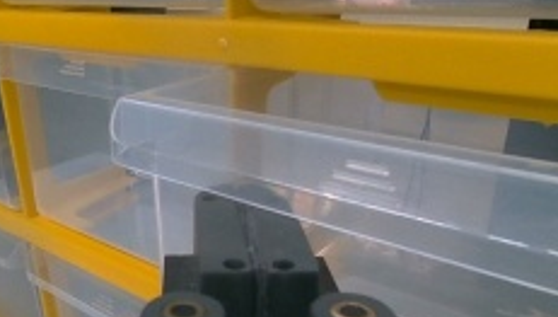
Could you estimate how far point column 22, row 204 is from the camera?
0.23 m

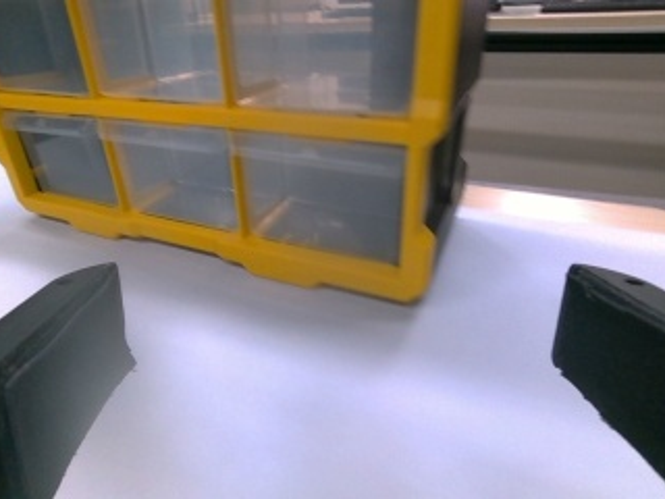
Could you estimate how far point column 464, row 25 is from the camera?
0.23 m

